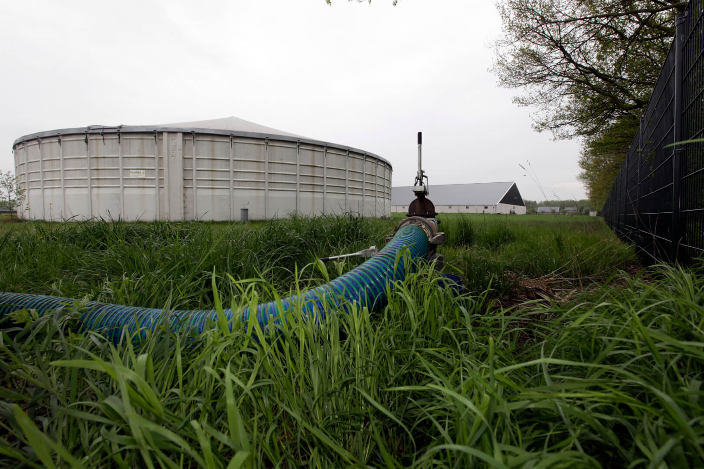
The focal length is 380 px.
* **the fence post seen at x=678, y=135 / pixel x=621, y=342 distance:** 7 feet
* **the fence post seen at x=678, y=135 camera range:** 9 feet
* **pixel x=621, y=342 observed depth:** 6 feet
